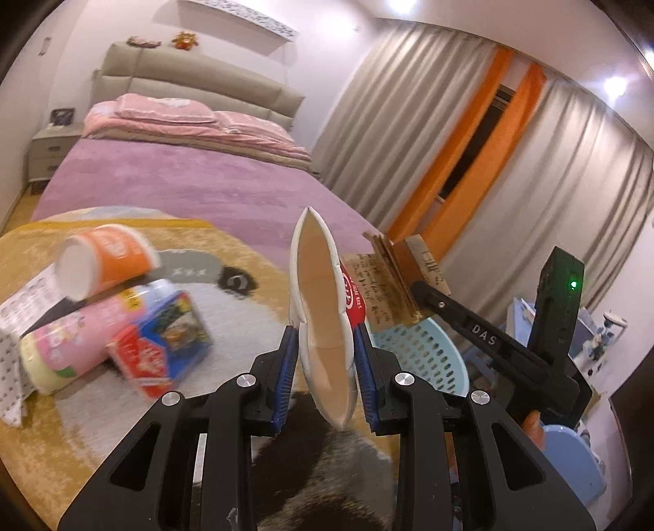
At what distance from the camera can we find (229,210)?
834mm

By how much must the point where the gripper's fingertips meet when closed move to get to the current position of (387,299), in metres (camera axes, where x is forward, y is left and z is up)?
(0.101, -0.057, 0.009)

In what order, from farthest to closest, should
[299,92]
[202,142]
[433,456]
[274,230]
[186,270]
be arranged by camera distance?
[299,92] → [202,142] → [274,230] → [186,270] → [433,456]

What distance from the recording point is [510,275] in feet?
4.608

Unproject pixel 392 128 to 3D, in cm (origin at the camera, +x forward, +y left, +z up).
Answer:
(189.1, -56.9, 125.1)

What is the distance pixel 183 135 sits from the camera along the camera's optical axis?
1.122m

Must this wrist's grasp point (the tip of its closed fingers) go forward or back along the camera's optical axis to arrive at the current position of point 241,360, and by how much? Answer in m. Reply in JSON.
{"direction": "forward", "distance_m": 0.096}

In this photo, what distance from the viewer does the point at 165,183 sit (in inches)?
30.04

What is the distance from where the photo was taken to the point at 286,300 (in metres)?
0.323

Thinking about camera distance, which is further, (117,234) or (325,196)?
(325,196)

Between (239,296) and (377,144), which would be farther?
(377,144)

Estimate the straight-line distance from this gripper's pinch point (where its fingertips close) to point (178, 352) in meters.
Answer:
0.136

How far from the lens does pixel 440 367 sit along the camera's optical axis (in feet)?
1.653

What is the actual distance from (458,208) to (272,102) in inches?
71.68

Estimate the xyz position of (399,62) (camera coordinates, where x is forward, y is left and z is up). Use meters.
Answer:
(1.723, -0.690, 2.012)

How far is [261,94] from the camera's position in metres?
1.741

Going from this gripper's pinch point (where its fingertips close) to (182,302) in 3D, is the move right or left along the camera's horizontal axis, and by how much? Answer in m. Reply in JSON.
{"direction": "left", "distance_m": 0.125}

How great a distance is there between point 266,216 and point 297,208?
0.262 m

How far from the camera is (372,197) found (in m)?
2.118

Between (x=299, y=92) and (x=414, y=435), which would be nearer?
(x=414, y=435)

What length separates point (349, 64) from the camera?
2063 millimetres

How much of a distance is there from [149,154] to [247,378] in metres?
1.304

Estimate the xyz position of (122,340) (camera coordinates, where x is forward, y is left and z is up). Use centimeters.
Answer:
(13.5, 15.2, -5.1)

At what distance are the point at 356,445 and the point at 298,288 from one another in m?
0.186

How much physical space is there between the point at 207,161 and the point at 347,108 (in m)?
1.783

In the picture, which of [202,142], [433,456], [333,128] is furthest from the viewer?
[333,128]

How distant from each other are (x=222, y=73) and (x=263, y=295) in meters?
2.059
